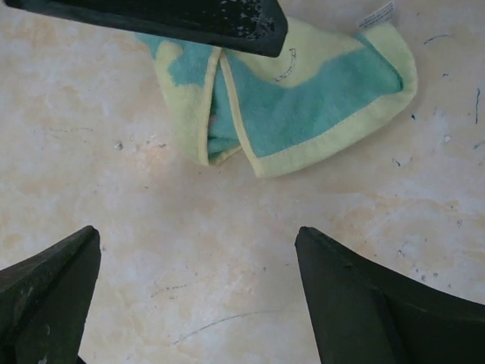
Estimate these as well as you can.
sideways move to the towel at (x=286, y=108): 56 mm to the right.
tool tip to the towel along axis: 127 mm.
